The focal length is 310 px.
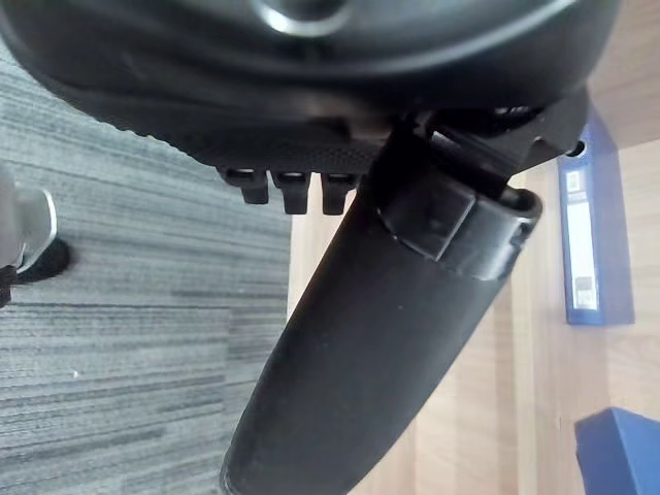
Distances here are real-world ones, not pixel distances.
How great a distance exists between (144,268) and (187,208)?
12.5 centimetres

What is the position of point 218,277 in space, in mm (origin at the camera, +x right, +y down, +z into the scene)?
(-232, 26, 578)

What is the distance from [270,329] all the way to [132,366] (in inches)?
9.35

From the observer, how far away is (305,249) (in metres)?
0.65

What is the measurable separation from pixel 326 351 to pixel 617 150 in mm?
716

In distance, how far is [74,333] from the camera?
1.467 ft

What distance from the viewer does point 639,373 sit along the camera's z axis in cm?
48.9

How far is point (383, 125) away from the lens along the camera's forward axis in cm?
5.2

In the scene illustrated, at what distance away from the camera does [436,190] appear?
47 mm

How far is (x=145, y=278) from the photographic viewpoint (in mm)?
507

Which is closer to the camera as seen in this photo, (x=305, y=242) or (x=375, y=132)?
(x=375, y=132)

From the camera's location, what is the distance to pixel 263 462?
0.209ft

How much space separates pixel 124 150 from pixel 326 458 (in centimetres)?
60.8

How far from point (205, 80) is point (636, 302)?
2.260 ft

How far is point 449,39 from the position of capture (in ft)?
0.12

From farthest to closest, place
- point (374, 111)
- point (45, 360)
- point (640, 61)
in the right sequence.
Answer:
point (45, 360)
point (640, 61)
point (374, 111)

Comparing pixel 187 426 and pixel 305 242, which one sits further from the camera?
pixel 305 242

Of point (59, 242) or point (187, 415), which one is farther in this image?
point (187, 415)

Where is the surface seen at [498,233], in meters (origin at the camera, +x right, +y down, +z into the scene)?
(0.024, -0.005, 0.048)

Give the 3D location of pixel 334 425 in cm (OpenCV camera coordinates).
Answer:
(-0.1, 3.1, 5.9)

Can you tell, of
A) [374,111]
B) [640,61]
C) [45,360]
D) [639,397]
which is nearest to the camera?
[374,111]

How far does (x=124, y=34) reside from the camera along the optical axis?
0.119ft

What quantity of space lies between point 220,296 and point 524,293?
0.49 metres
